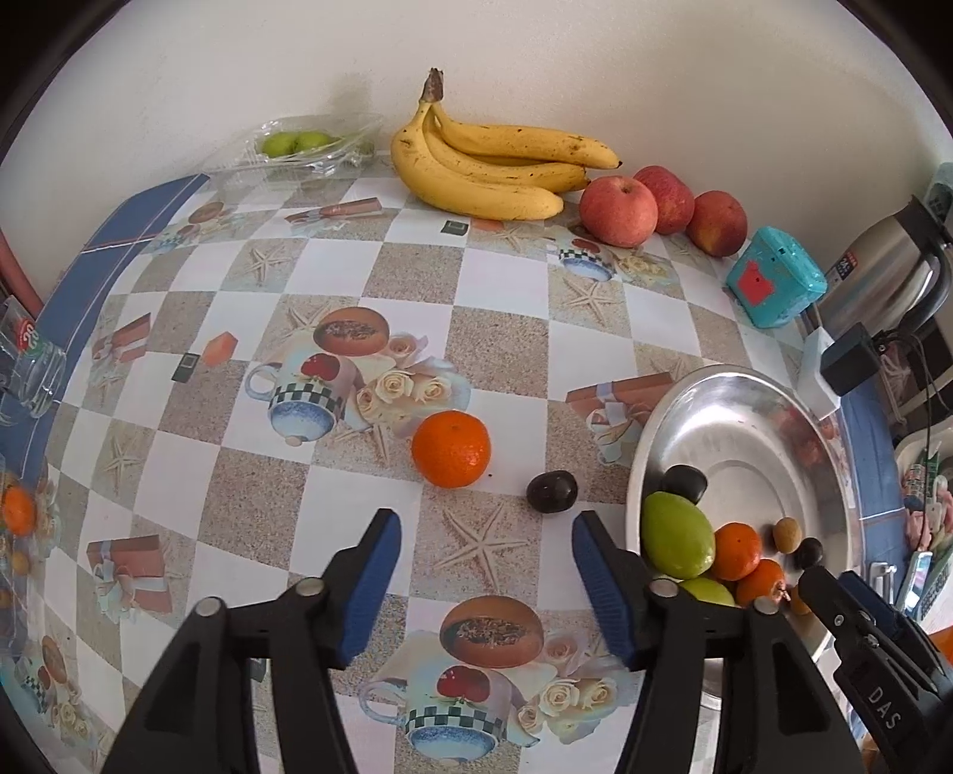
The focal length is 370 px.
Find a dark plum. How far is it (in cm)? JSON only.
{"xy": [552, 489], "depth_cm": 17.9}
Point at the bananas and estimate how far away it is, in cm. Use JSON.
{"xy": [481, 171], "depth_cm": 28.5}
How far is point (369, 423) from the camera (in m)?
0.205
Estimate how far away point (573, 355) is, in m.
0.238
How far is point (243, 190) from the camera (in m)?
0.299
